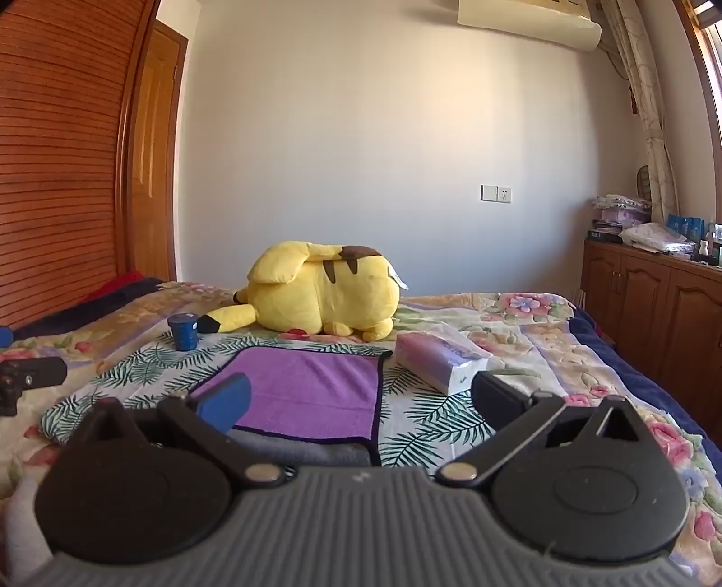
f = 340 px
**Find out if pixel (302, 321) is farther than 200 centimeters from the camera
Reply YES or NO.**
NO

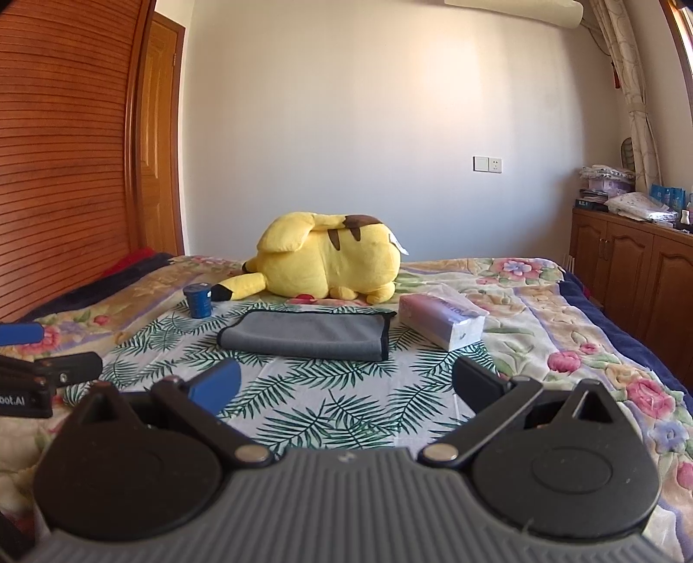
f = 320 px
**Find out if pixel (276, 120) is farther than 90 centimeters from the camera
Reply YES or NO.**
YES

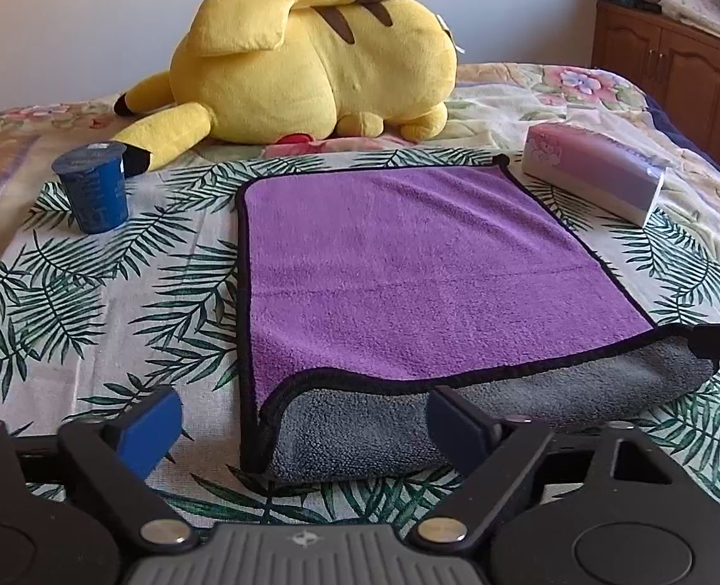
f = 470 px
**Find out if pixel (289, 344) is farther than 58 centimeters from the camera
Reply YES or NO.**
NO

